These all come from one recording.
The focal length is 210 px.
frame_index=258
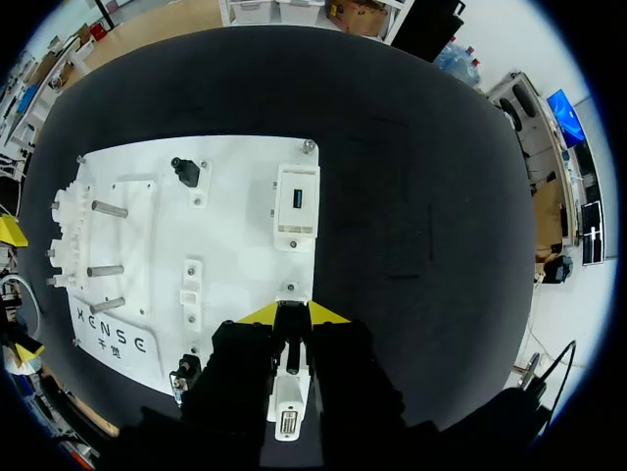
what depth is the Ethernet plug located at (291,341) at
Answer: 9.0 cm
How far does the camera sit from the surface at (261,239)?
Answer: 14.5 cm
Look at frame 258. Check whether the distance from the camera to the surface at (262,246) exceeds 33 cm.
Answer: no
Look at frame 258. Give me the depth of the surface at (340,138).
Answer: 16.8 cm
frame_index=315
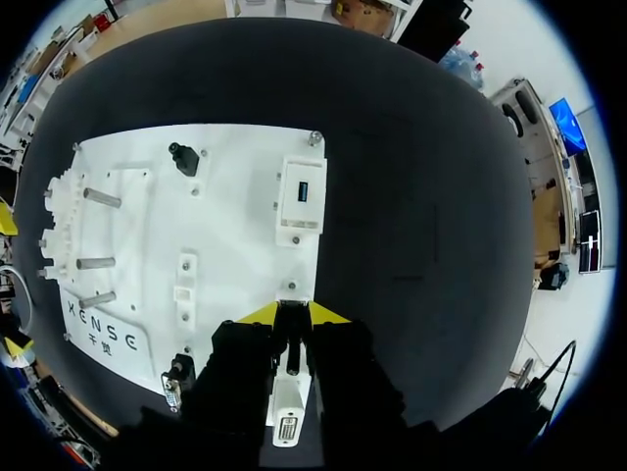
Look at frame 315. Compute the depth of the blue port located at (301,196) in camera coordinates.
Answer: 11.9 cm
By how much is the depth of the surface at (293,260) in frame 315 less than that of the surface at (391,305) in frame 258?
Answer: 2.4 cm
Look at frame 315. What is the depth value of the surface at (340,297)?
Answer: 14.8 cm
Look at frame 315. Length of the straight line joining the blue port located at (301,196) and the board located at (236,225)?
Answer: 4.9 cm
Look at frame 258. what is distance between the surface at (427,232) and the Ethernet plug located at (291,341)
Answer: 15.4 cm
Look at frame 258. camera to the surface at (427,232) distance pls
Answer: 16.9 cm
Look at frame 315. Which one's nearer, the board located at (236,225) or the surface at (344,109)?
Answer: the board located at (236,225)
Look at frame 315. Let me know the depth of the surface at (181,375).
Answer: 9.7 cm
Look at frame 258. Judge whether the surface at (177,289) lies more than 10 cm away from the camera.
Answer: yes
